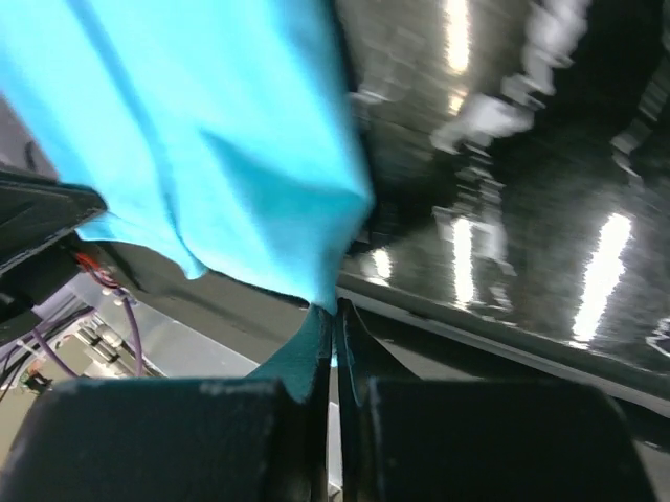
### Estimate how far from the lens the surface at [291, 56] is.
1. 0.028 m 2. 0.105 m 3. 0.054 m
2

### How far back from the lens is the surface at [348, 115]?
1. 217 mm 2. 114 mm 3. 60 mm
2

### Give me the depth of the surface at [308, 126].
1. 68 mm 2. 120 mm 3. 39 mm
2

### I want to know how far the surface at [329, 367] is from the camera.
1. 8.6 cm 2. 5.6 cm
1

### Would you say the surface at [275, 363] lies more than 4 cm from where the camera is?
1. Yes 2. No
1

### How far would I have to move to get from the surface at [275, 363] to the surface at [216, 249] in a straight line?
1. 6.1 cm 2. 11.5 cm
2

